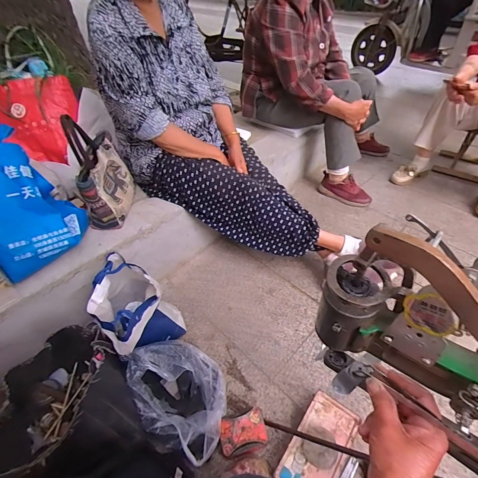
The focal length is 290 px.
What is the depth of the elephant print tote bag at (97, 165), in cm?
91.6
